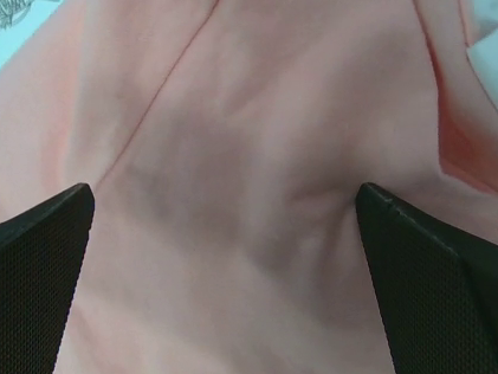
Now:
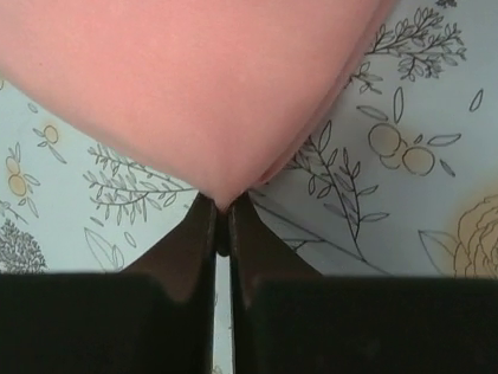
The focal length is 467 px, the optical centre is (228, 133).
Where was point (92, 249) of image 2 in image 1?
out of view
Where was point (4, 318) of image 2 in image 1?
on the gripper
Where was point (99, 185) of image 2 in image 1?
out of view
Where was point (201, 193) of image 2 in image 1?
on the gripper
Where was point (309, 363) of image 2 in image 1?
on the gripper
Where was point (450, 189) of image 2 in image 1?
out of view
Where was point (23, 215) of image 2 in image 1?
out of view
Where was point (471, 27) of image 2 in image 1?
out of view
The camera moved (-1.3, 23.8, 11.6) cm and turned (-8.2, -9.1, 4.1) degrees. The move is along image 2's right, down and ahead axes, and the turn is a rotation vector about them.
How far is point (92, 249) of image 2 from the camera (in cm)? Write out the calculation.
Same point in image 1: out of view, so can't triangulate
Depth: about 20.8 cm
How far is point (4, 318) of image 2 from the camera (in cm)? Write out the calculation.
Same point in image 1: it moves with the camera, so can't triangulate
Depth: about 3.2 cm
